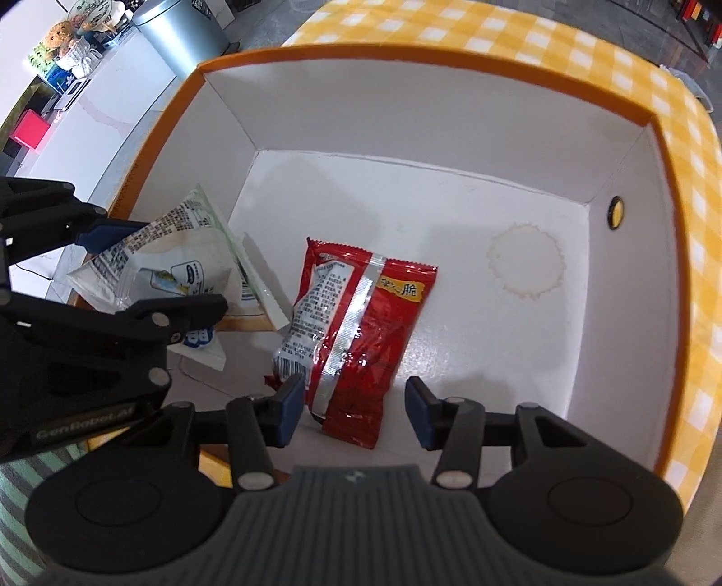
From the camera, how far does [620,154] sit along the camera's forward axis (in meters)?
0.14

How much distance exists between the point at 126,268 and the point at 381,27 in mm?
382

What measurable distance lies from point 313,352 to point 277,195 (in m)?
0.14

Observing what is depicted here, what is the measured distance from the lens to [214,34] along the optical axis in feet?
2.75

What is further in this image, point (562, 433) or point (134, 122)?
point (134, 122)

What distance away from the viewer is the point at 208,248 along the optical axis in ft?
0.48

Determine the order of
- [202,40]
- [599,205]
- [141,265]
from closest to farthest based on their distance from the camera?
[141,265]
[599,205]
[202,40]

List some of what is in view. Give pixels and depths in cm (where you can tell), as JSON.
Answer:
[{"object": "pale white snack packet", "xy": [180, 252], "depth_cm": 13.5}, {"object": "round ring-shaped stain", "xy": [526, 261]}, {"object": "red snack packet", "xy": [361, 316], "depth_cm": 19.8}, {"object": "metal bin", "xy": [180, 31]}]

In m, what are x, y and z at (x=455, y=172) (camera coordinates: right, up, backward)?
(0.074, 0.100, -0.236)

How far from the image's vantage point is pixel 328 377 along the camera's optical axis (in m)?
0.20

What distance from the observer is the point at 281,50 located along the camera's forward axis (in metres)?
0.16

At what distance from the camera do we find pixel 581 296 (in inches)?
7.90

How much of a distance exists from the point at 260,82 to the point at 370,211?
0.408 ft

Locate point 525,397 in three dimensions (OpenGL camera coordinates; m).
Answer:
(0.108, -0.061, -0.195)

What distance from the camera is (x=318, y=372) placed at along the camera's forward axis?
0.20m

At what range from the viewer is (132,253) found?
125 mm

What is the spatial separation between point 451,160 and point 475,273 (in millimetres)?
86

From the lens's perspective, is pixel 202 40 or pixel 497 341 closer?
pixel 497 341
